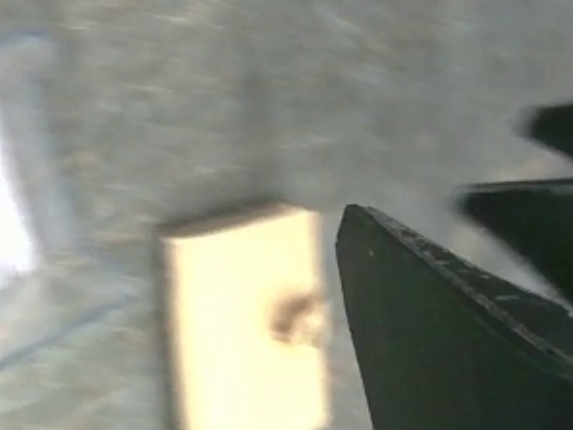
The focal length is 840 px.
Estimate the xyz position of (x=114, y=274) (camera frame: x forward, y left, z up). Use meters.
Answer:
(0.345, 0.071, -0.025)

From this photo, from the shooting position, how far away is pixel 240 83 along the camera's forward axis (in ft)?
1.243

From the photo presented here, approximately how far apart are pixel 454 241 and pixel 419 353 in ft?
1.286

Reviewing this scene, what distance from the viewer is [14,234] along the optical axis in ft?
1.011

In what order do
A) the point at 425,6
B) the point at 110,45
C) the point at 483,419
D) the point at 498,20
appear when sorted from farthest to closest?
1. the point at 498,20
2. the point at 425,6
3. the point at 110,45
4. the point at 483,419

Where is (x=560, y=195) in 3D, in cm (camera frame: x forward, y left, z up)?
(31.3, -9.1, 0.8)

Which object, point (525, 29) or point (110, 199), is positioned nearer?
point (110, 199)

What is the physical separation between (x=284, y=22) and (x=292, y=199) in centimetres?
8.5

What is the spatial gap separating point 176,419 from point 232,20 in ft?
0.587

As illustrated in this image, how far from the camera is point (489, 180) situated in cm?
52.2

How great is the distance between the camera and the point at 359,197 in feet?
1.458

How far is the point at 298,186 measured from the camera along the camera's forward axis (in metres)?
0.413

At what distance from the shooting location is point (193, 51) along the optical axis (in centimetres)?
35.8

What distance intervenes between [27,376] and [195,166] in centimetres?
11.4

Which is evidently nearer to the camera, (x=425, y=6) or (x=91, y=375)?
(x=91, y=375)

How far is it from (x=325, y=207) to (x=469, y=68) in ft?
0.442

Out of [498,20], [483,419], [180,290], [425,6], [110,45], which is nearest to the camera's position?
[483,419]

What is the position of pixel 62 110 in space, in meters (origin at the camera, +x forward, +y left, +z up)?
(0.317, 0.087, 0.040)

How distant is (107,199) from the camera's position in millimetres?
337

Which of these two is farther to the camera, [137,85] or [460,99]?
[460,99]

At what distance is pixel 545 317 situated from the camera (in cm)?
10.5

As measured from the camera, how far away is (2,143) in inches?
11.81

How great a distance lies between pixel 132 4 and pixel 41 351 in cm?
14.5
